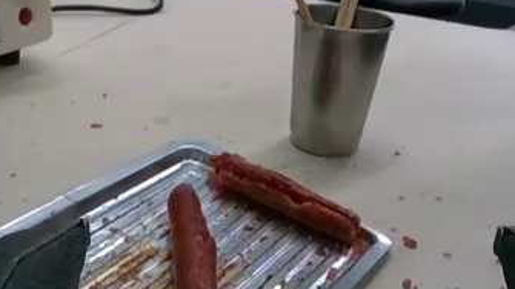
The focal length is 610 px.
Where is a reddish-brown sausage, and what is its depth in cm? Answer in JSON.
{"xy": [196, 251], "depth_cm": 26.4}
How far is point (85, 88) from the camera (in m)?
0.459
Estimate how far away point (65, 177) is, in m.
0.338
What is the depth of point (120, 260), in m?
0.274
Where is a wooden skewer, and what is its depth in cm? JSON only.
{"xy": [305, 8], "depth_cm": 39.1}
